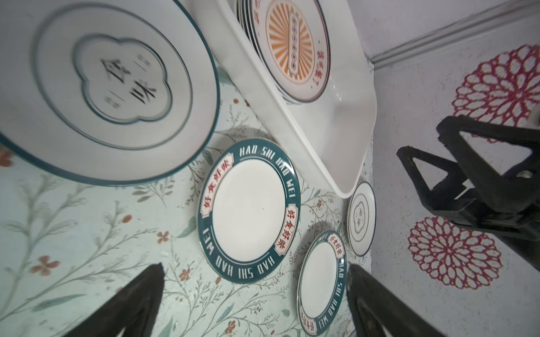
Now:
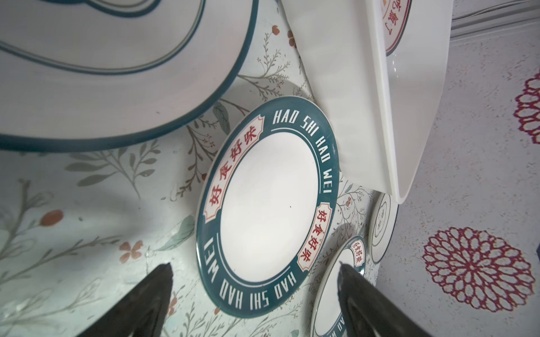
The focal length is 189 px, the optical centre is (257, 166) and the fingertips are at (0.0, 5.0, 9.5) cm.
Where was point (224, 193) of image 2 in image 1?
[213, 201]
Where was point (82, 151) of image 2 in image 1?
[139, 184]
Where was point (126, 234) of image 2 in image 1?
[160, 227]
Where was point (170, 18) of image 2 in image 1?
[174, 116]
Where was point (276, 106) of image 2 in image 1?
[240, 145]
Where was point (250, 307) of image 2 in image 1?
[239, 276]
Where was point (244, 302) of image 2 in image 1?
[234, 272]
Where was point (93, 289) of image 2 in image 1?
[145, 258]
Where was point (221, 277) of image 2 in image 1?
[216, 253]
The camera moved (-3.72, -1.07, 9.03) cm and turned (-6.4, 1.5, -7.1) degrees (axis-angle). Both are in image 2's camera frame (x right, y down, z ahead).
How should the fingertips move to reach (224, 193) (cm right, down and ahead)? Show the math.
Same point in image 1: (213, 201)
Lens distortion: small, but non-square pixels can throw off triangulation
Depth ~ 13.0 cm
Right of the camera ~ -2.2 cm
Down from the camera ~ 1.7 cm
From the fingertips = (right, down, depth) - fingertips = (-2.2, 1.7, 13.0) - (0.0, 5.0, 9.5) = (-2.2, -3.3, 3.5) cm
Between the fingers? no
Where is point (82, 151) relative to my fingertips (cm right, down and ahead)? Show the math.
Same point in image 1: (139, 184)
Lens distortion: small
With the camera's turn undone = (139, 184) rotated by (6.4, -1.5, 7.1) degrees = (132, 148)
Parallax in x = 132 - 82 = 50 px
Pixels from centre = 132 - 257 = -125 px
Depth = (focal length * move right - pixels from centre * move ahead) / parallax = (189 * (-3.72) - (-125) * 9.03) / 50 = (-703.08 - (-1128.75)) / 50 = 425.67 / 50 = 8.5 cm
Right of the camera = (x - centre x) * depth / focal length = (82 - 257) * 8.5 / 189 = -7.9 cm
Down from the camera = (y - centre y) * depth / focal length = (151 - 166) * 8.5 / 189 = -0.7 cm
From the fingertips = (right, down, depth) - fingertips = (-7.9, -0.7, 8.5) - (0.0, 5.0, 9.5) = (-7.9, -5.7, -1.0) cm
Between the fingers? no
